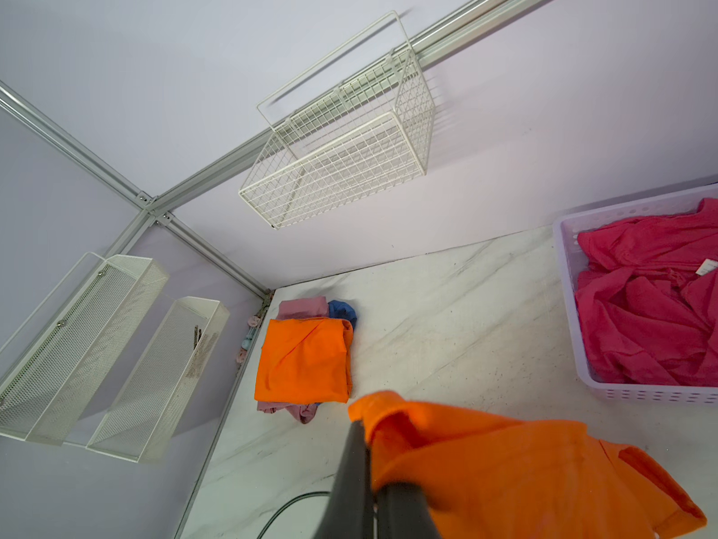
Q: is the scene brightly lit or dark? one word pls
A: bright
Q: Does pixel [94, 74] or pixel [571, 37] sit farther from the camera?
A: pixel [94, 74]
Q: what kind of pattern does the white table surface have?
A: grey marble-like veins
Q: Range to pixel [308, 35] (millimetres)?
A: 419
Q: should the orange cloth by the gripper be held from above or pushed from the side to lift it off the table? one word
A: above
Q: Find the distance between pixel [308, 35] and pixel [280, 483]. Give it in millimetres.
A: 724
